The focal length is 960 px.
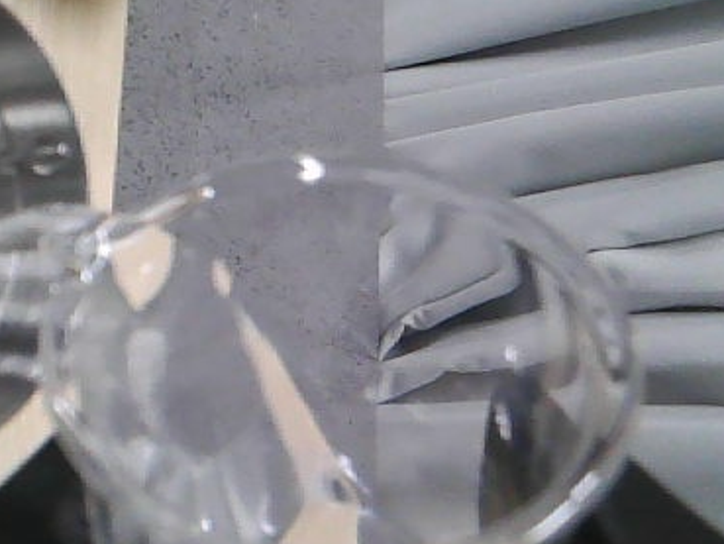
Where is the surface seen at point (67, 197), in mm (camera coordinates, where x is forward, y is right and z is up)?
(124, -38, 10)

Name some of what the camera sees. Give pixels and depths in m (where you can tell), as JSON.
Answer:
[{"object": "clear glass beaker", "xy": [328, 383]}, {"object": "grey stone counter", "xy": [265, 28], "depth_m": 0.490}]

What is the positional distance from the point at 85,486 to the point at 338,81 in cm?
51.0

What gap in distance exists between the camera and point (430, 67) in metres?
0.670

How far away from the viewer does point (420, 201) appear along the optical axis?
4.81 inches

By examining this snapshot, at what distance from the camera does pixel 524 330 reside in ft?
0.368

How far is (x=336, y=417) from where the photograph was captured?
108 mm

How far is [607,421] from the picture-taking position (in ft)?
0.342

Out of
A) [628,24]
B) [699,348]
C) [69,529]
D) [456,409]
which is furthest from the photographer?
[628,24]

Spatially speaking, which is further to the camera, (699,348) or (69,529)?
(699,348)

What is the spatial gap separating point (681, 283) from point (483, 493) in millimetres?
447

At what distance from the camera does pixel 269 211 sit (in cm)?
11.8

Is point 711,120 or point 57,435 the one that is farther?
point 711,120

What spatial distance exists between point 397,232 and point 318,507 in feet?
0.122

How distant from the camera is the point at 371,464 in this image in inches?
4.05

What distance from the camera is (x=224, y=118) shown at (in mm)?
442

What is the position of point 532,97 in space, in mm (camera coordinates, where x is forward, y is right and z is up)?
(619, 111, 113)

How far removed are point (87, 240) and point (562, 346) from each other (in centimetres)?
5.7
